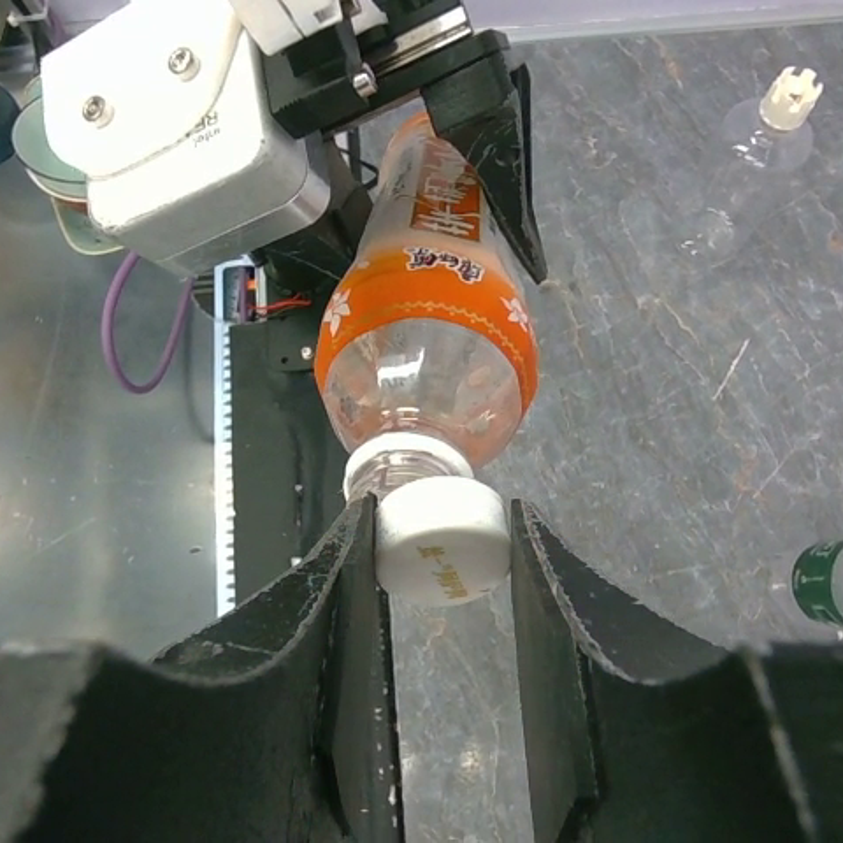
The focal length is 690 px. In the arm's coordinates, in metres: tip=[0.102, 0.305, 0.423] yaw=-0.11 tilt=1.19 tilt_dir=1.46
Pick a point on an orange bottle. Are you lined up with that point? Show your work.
Orange bottle: at (424, 336)
Going straight down, the gripper lands at: (446, 519)
Offset right in the picture ≈ -0.005 m
Offset up in the picture ≈ 0.047 m
Picture right, in the arm's axes = (cos(yaw), sin(yaw)) = (cos(-0.11), sin(-0.11)) = (0.994, -0.110)
Picture up, in the arm's axes = (-sin(yaw), cos(yaw)) = (0.110, 0.994)
Move = offset right * picture right + offset up * picture up = -0.005 * (0.994, -0.110) + 0.047 * (0.110, 0.994) = (0.000, 0.047) m
Target = tip + move = (0.102, 0.305) + (0.000, 0.047) = (0.102, 0.352) m
Distance to move = sqrt(0.000^2 + 0.047^2) = 0.047 m
Lined up (within 0.02 m)? 0.047 >= 0.02, so no
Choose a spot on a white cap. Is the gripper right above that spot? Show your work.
White cap: at (443, 543)
Going straight down, the gripper lands at: (446, 519)
Offset right in the picture ≈ 0.000 m
Offset up in the picture ≈ -0.007 m
Picture right, in the arm's axes = (cos(yaw), sin(yaw)) = (cos(-0.11), sin(-0.11)) = (0.994, -0.110)
Picture up, in the arm's axes = (-sin(yaw), cos(yaw)) = (0.110, 0.994)
Move = offset right * picture right + offset up * picture up = 0.000 * (0.994, -0.110) + (-0.007) * (0.110, 0.994) = (-0.001, -0.007) m
Target = tip + move = (0.102, 0.305) + (-0.001, -0.007) = (0.101, 0.298) m
Distance to move = sqrt((-0.001)^2 + (-0.007)^2) = 0.007 m
Lined up (within 0.02 m)? 0.007 < 0.02, so yes
